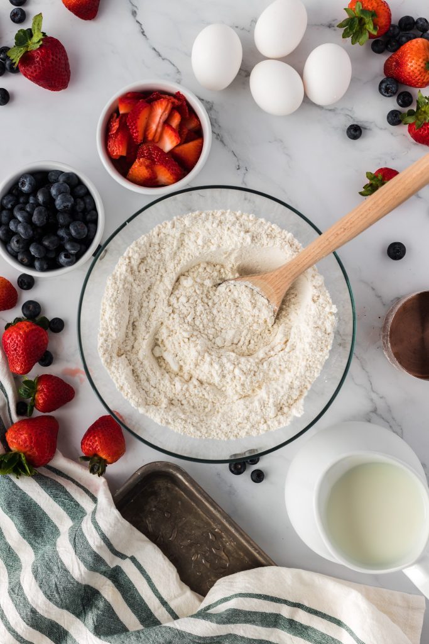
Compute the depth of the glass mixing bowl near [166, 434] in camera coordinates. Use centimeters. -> The glass mixing bowl near [166, 434] sits about 71.2 centimeters away.
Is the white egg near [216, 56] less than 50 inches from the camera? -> Yes
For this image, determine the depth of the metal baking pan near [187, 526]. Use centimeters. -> It's 76.7 centimeters away.
